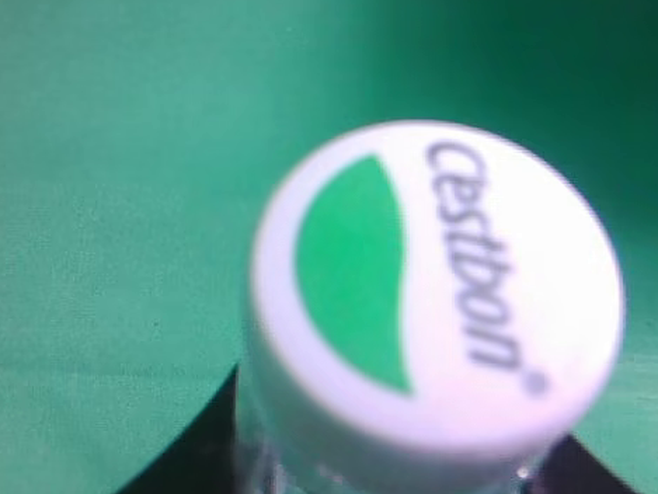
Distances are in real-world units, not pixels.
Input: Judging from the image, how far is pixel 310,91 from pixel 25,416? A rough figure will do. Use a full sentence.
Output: The segment joining pixel 310,91 and pixel 25,416 has a length of 17 cm.
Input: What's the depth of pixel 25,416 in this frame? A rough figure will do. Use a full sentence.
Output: Seen from the camera, pixel 25,416 lies at a depth of 24 cm.
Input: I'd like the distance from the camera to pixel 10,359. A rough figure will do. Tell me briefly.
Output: Looking through the camera, pixel 10,359 is about 25 cm away.
